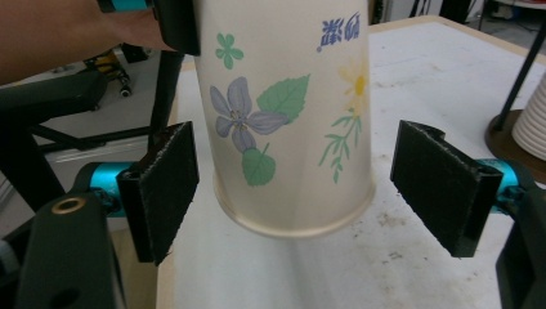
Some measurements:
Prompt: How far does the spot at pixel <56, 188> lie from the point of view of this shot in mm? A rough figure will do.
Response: 435 mm

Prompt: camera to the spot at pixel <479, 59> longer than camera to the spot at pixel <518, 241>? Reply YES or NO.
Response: YES

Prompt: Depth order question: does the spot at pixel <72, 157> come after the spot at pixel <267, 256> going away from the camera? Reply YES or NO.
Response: YES

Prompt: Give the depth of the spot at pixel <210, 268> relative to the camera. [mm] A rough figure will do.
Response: 212 mm

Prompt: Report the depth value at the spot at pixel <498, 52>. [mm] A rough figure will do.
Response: 423 mm

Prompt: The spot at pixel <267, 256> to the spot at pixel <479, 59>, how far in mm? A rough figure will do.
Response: 430 mm

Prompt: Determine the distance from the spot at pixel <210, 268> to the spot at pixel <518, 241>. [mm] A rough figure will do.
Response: 192 mm

